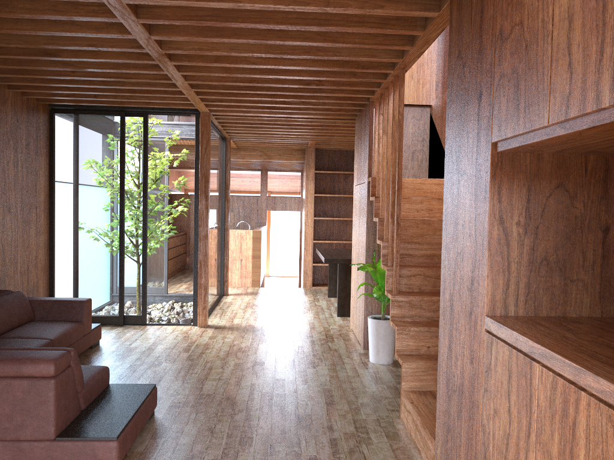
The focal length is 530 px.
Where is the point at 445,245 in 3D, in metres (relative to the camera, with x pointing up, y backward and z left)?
(-0.06, -2.49, -0.61)

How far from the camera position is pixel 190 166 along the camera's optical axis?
1081cm

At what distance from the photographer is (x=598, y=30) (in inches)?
51.0

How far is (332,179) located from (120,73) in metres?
5.17

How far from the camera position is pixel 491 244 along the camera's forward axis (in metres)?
1.97

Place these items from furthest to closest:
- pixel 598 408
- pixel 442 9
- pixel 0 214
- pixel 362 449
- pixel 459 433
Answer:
pixel 0 214 → pixel 362 449 → pixel 442 9 → pixel 459 433 → pixel 598 408

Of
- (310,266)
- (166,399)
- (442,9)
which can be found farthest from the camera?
(310,266)

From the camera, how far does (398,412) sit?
11.2 ft

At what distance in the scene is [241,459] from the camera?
2.74 metres

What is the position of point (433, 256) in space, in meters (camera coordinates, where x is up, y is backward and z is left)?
(-0.18, -4.12, -0.91)

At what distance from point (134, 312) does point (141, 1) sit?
12.7ft

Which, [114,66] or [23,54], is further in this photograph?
[114,66]

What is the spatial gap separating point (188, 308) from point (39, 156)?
2.94m

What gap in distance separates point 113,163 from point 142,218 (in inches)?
25.9

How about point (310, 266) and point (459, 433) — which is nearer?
point (459, 433)

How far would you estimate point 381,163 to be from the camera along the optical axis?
456 cm

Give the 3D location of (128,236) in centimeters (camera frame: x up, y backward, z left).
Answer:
(-4, -570, 201)

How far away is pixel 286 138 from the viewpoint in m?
7.58

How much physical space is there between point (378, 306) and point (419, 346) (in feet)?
4.67

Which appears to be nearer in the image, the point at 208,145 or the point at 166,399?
the point at 166,399

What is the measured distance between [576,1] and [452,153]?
105 centimetres

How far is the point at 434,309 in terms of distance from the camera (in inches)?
147

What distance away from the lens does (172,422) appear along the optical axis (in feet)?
10.4
